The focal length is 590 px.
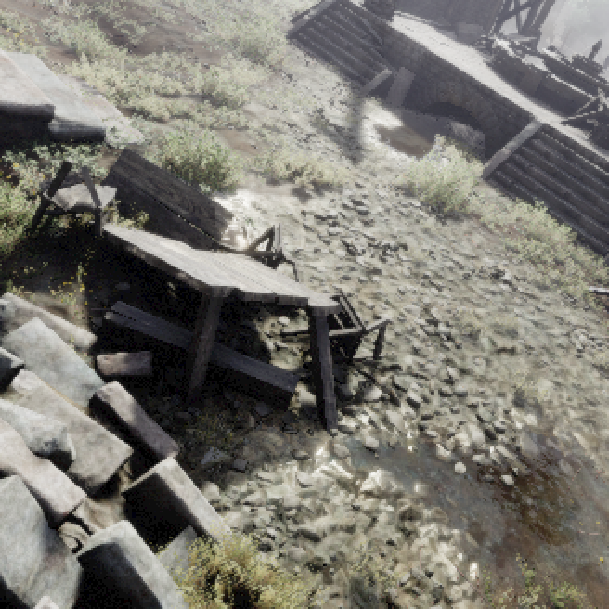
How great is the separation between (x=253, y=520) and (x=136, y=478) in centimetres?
94

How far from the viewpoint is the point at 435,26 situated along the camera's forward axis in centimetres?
2082

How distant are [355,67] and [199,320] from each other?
13.2 metres

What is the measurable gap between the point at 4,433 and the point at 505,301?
723 centimetres

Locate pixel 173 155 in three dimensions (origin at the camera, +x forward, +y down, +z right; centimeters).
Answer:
(874, -217, -180)

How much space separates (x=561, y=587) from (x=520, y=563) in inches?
15.2

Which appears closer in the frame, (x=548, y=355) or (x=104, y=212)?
(x=104, y=212)

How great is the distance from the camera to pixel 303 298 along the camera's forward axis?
5.81 m

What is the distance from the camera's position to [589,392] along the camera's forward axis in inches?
310

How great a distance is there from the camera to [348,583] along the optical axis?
477cm

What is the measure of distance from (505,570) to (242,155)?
7.48m

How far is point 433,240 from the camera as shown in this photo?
1003 centimetres

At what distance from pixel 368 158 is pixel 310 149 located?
1.22 m

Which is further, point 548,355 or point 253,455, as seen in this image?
point 548,355

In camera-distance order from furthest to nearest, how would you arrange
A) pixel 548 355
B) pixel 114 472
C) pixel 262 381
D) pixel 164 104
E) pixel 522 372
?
pixel 164 104, pixel 548 355, pixel 522 372, pixel 262 381, pixel 114 472

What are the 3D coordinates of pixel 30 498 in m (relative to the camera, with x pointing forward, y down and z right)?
(3.75, 1.06, -1.48)

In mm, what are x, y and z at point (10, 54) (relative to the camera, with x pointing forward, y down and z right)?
(9564, -3831, -4353)

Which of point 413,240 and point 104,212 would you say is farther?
point 413,240

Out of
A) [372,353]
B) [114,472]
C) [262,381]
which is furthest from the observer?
[372,353]

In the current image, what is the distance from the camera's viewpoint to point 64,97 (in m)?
9.00

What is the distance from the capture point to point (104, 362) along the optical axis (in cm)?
544

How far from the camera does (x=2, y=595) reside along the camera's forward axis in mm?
3488

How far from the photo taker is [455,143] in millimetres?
14302
